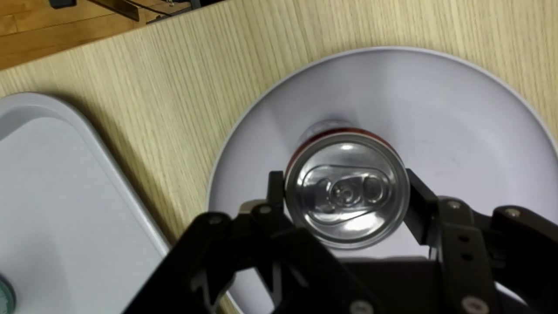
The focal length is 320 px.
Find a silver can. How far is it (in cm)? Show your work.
Position in the image: (347, 190)
Opposite edges: (290, 160), (404, 216)
Apparent size = sqrt((404 - 290)^2 + (216 - 160)^2) = 127 px
Physical size: about 5.8 cm
Depth = focal length * physical size / apparent size = 320 * 5.8 / 127 = 14.6 cm
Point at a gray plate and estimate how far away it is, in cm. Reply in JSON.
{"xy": [464, 130], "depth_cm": 23.1}
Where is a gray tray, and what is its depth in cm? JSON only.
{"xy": [84, 247], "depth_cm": 28.4}
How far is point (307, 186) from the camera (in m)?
0.149
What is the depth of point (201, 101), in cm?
25.1
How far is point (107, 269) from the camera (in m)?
0.286
